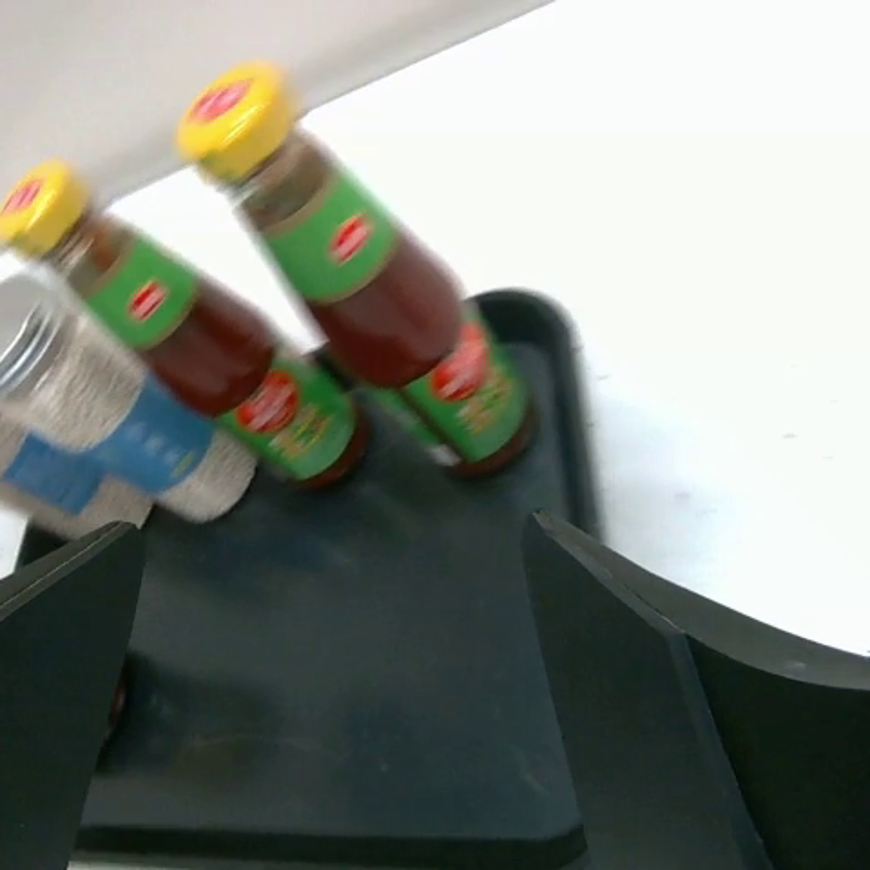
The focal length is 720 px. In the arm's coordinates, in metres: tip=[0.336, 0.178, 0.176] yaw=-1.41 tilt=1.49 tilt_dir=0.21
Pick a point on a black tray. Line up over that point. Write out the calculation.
Black tray: at (352, 744)
Going straight down, the gripper lands at: (565, 698)
Error right in the picture ~ -0.090 m
Error up in the picture ~ -0.006 m
Picture right, in the arm's axes = (cos(yaw), sin(yaw)) = (cos(-1.41), sin(-1.41)) = (0.160, -0.987)
Picture up, in the arm's axes = (-sin(yaw), cos(yaw)) = (0.987, 0.160)
Move = error right * picture right + error up * picture up = -0.090 * (0.160, -0.987) + (-0.006) * (0.987, 0.160) = (-0.020, 0.088) m
New position = tip + move = (0.336, 0.178) + (-0.020, 0.088) = (0.316, 0.266) m
Distance to move = sqrt((-0.020)**2 + 0.088**2) = 0.090 m
Lined up before the move (within 0.02 m)? 0.090 >= 0.02, so no
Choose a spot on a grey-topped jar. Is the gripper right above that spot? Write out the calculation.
Grey-topped jar: at (89, 435)
Going straight down, the gripper lands at: (565, 698)
Error right in the picture ~ -0.164 m
Error up in the picture ~ 0.116 m
Picture right, in the arm's axes = (cos(yaw), sin(yaw)) = (cos(-1.41), sin(-1.41)) = (0.160, -0.987)
Picture up, in the arm's axes = (-sin(yaw), cos(yaw)) = (0.987, 0.160)
Move = error right * picture right + error up * picture up = -0.164 * (0.160, -0.987) + 0.116 * (0.987, 0.160) = (0.088, 0.180) m
New position = tip + move = (0.336, 0.178) + (0.088, 0.180) = (0.424, 0.358) m
Distance to move = sqrt(0.088**2 + 0.180**2) = 0.200 m
Lined up (within 0.02 m)? 0.200 >= 0.02, so no
